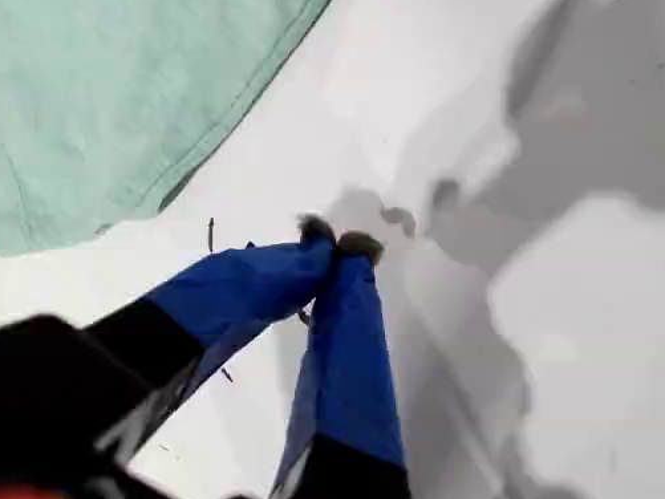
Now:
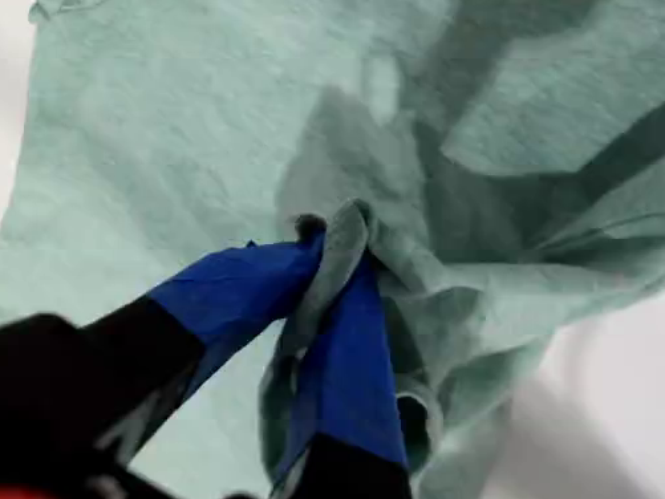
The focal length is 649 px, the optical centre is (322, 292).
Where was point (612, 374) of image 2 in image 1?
out of view
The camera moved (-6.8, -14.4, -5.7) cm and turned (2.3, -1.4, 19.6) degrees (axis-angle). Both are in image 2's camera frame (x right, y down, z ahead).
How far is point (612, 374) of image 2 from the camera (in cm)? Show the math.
In image 1: out of view, so can't triangulate
Estimated depth: about 20.4 cm
